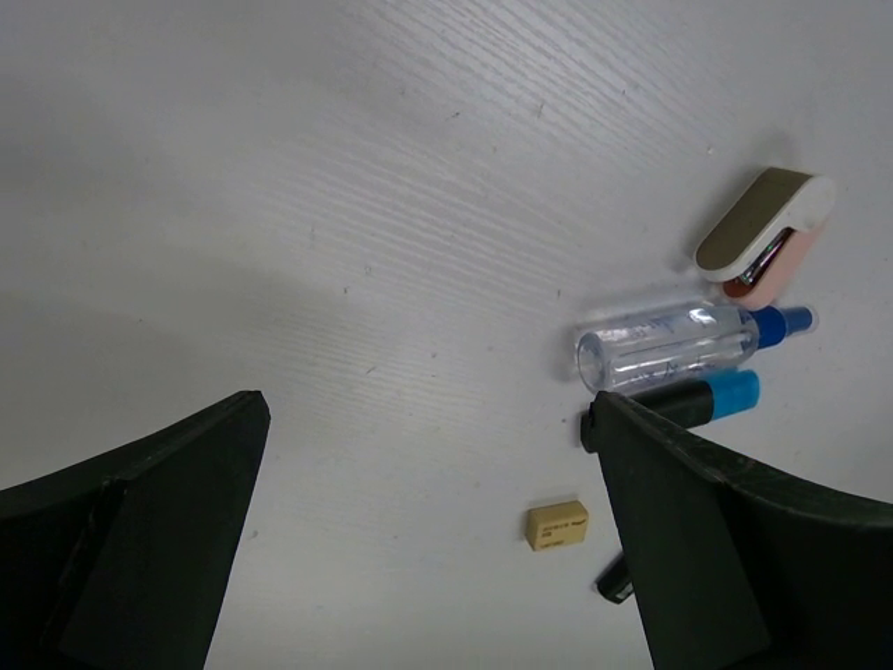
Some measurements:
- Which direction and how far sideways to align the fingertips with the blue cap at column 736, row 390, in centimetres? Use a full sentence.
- To be in line with the blue cap at column 736, row 390, the fingertips should slide 16.5cm to the right.
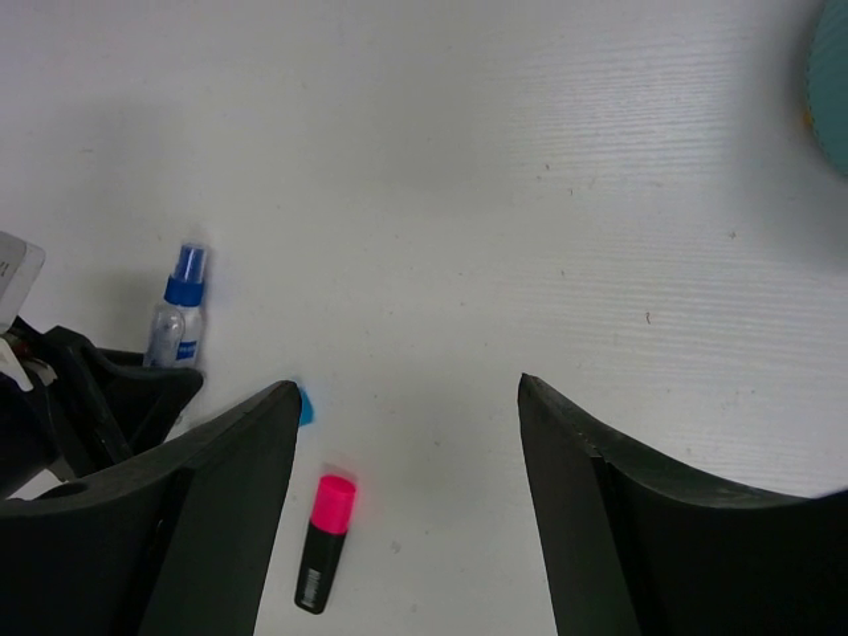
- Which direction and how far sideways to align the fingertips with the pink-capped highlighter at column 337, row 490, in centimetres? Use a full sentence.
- To be in line with the pink-capped highlighter at column 337, row 490, the fingertips should slide 5.3cm to the left.
